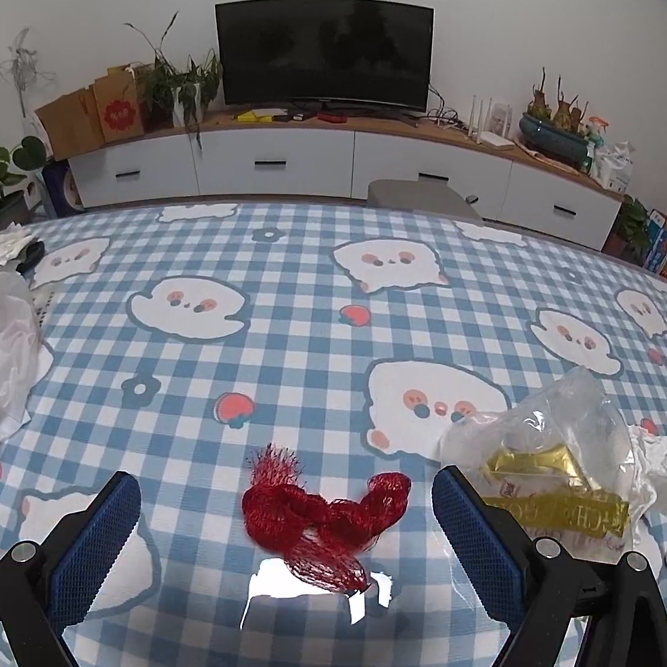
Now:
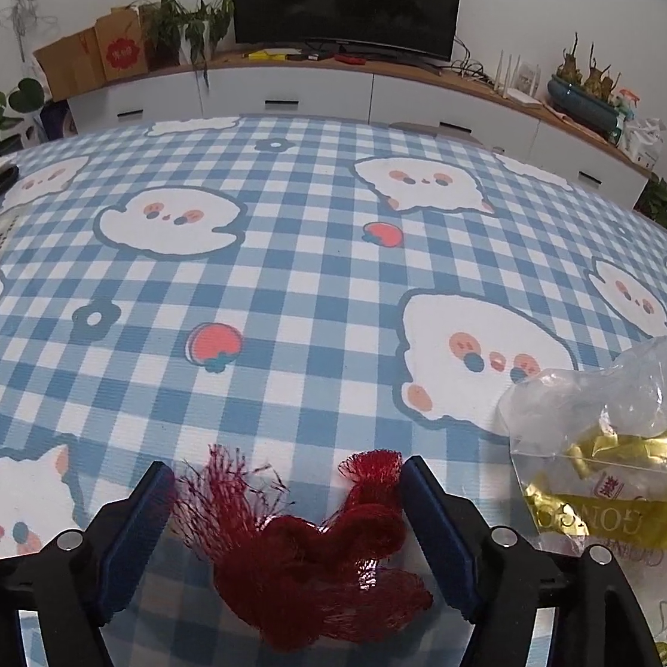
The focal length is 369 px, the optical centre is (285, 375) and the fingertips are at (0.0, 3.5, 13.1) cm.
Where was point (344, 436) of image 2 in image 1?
[327, 467]
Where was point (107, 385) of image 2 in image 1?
[157, 439]
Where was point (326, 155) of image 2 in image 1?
[311, 243]
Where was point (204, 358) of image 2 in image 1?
[227, 419]
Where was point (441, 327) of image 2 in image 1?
[398, 386]
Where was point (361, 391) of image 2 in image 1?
[338, 437]
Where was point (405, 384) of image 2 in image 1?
[369, 430]
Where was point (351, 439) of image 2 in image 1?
[331, 470]
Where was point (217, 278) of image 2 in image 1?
[232, 358]
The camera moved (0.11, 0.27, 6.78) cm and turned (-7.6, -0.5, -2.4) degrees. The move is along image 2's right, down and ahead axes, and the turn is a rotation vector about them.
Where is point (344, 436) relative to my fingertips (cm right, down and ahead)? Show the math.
In image 1: (327, 467)
Lens distortion: small
Corrected for the turn = (327, 467) rotated by (7.6, 0.5, 2.4) degrees = (326, 418)
Disparity in x = 326 − 344 = -18 px
Pixels from centre = 326 − 285 = 41 px
Depth = (focal length × move right − pixels from centre × move ahead) / disparity = (369 × 0.11 − 41 × 6.78) / (-18) = (40.59 − 277.98) / (-18) = -237.39 / (-18) = 13.2 cm
Right of the camera = (x − centre x) × depth / focal length = (344 − 285) × 13.2 / 369 = 2.1 cm
Down from the camera = (y − centre y) × depth / focal length = (436 − 375) × 13.2 / 369 = 2.2 cm
Offset = (right, down, depth) − fingertips = (2.1, 2.2, 13.2) − (0.0, 3.5, 13.1) = (2.1, -1.3, 0.1) cm
Between the fingers? maybe
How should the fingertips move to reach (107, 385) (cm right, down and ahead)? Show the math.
In image 1: (157, 439)
Lens distortion: too large to triangulate
Depth by eye ≈ 14.9 cm
Right of the camera ≈ -7.8 cm
Down from the camera ≈ 0.5 cm
Offset = (right, down, depth) − fingertips = (-7.8, 0.5, 14.9) − (0.0, 3.5, 13.1) = (-7.8, -3.0, 1.8) cm
Between the fingers? no
